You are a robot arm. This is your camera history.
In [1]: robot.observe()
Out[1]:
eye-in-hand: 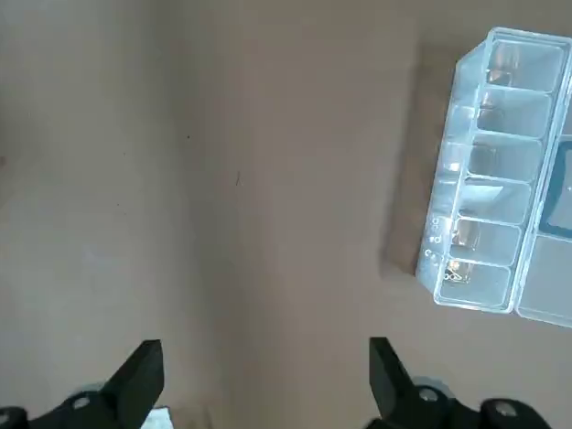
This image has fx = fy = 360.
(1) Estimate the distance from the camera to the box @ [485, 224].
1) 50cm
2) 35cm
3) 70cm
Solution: 1
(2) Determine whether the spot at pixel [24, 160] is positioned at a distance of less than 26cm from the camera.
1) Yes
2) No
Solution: 2
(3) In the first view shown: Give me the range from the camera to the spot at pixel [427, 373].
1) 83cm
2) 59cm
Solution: 2
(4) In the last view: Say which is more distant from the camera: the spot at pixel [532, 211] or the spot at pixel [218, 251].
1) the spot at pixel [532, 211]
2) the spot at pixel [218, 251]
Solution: 2
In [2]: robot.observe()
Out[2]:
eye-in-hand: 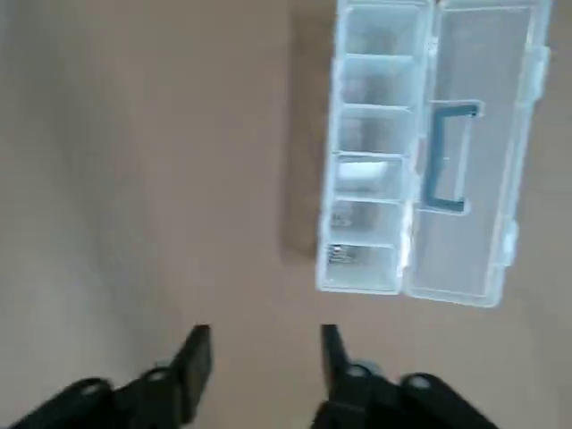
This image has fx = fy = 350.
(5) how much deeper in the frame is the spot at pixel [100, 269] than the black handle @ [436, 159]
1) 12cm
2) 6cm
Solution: 1
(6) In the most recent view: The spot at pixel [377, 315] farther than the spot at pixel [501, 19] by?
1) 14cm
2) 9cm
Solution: 1
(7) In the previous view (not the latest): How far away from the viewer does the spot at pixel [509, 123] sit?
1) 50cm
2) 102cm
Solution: 1
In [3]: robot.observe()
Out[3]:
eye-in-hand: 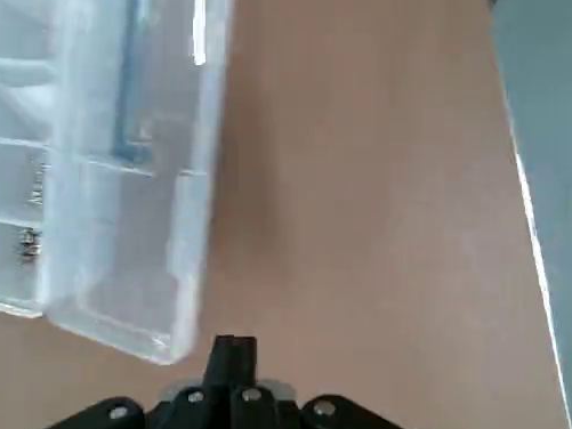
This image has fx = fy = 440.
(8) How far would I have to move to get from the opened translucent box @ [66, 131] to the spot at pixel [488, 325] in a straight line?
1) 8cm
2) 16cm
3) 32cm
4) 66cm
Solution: 3
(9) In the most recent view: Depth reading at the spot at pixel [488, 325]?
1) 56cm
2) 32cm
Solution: 2
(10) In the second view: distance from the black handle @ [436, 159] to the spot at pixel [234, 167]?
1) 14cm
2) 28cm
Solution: 2
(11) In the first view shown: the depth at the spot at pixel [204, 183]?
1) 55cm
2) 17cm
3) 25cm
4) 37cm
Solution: 1
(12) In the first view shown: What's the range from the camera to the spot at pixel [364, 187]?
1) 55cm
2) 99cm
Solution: 1
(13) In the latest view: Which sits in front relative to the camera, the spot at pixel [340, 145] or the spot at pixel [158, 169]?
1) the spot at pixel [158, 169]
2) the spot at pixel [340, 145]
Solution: 1
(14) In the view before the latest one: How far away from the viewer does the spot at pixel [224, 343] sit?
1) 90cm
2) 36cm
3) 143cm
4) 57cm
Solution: 4
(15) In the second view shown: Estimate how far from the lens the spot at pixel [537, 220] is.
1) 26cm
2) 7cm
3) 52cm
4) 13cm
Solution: 3
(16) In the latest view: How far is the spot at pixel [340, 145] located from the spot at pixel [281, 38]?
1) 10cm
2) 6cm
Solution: 1
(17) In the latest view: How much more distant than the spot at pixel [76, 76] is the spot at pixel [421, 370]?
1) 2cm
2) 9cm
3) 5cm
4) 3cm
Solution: 3
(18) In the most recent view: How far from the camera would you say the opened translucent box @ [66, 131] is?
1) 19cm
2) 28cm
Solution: 2
